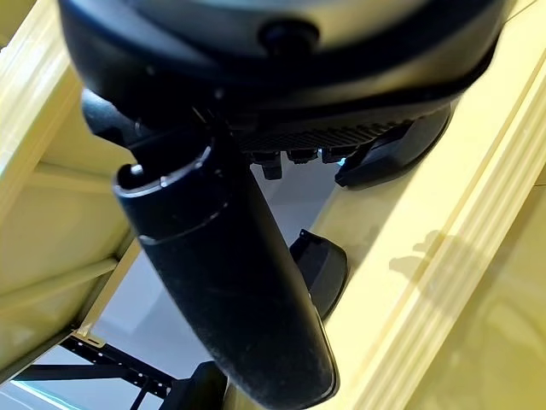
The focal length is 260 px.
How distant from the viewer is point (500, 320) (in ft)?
0.837

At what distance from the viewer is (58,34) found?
0.200m

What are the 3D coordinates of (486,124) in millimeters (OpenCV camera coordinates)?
(207, -87, 248)

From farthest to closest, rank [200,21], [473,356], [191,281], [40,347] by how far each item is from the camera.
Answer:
[40,347] > [473,356] > [191,281] > [200,21]

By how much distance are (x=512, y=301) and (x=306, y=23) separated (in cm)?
33.9

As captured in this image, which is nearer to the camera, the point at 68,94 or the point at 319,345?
the point at 319,345

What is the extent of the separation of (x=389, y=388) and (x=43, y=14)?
414 mm

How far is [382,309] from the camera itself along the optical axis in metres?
0.238

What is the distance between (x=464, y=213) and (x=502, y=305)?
0.395 ft

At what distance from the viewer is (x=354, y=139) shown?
0.244 feet

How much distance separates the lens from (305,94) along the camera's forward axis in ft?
0.173

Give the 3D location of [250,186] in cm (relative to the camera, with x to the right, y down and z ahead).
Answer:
(-0.5, -0.7, 6.2)

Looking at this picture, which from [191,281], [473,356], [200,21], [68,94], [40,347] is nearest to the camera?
[200,21]

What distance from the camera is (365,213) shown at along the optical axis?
1.272 feet

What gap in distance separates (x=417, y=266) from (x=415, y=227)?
0.048 meters

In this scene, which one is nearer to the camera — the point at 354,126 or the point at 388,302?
the point at 354,126

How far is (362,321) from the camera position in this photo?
258mm

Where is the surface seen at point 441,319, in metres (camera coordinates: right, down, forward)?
(0.141, 0.088, 0.215)

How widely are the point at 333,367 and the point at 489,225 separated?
21.1 cm

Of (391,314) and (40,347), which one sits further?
(40,347)

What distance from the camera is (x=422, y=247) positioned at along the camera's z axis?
23.5 centimetres

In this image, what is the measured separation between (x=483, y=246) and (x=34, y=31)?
0.406 meters

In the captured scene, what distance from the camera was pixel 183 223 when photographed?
0.191ft
